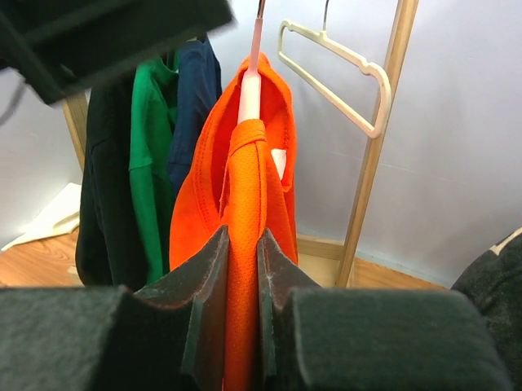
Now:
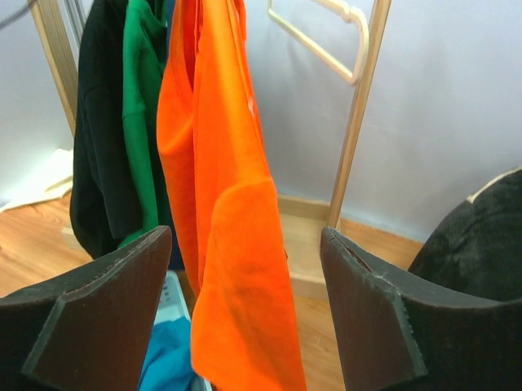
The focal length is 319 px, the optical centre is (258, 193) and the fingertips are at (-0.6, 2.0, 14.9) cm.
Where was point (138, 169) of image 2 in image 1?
[144, 221]
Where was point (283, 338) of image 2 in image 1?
out of view
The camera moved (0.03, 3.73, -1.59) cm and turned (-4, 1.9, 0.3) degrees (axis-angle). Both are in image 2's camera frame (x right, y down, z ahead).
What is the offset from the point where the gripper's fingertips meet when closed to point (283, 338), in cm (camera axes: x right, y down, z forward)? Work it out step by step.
Same point in image 1: out of view, so can't triangulate
Estimated depth ≈ 17.3 cm
Right of the camera = (x - centre x) × depth / focal length = (283 - 258) × 17.3 / 319 = 1.4 cm
Down from the camera = (y - centre y) × depth / focal length = (338 - 193) × 17.3 / 319 = 7.9 cm
Offset = (right, down, depth) - fingertips = (1.4, 7.9, 17.3) - (-0.6, 2.0, 14.9) = (2.0, 5.9, 2.4) cm
Between the fingers? no
